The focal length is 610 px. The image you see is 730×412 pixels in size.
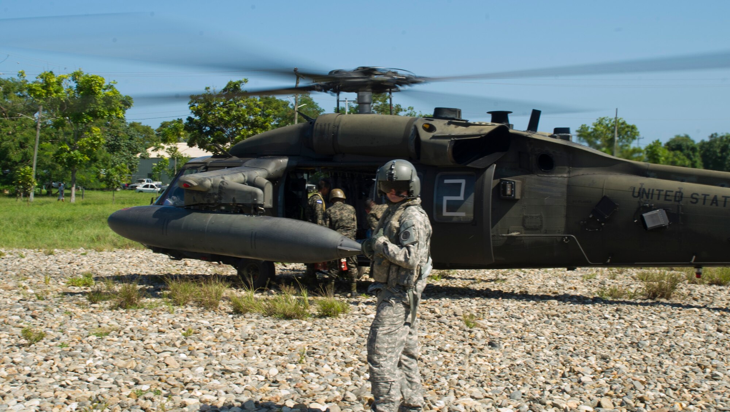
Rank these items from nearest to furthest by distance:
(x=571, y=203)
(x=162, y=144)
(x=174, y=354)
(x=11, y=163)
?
(x=174, y=354) < (x=571, y=203) < (x=11, y=163) < (x=162, y=144)

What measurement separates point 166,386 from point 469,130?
5460 millimetres

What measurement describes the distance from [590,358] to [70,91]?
1149 inches

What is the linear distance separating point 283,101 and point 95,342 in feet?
88.7

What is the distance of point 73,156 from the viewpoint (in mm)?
31062

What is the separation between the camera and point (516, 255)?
880cm

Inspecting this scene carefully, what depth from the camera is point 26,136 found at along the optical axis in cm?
4566

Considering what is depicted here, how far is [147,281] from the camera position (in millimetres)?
10273

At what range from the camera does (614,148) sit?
41.5 feet

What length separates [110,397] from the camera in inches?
185

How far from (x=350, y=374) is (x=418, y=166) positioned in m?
4.38

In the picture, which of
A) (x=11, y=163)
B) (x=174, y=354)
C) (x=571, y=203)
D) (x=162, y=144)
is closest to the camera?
(x=174, y=354)

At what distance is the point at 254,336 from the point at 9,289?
15.4 ft

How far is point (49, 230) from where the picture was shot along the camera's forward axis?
18453 mm

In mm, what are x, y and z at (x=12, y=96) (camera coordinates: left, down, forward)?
(28413, -8793, 49156)

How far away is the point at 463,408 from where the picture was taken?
471 centimetres

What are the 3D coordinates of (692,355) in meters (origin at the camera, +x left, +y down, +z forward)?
(-3.29, 1.50, 6.12)

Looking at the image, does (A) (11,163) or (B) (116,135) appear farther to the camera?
(B) (116,135)

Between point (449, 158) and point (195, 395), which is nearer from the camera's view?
point (195, 395)

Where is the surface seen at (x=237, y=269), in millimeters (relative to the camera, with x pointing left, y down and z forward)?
(2030, 1011, 9719)

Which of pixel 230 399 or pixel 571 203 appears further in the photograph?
pixel 571 203

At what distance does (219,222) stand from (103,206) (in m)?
25.6

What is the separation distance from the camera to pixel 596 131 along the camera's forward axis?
12.6 m
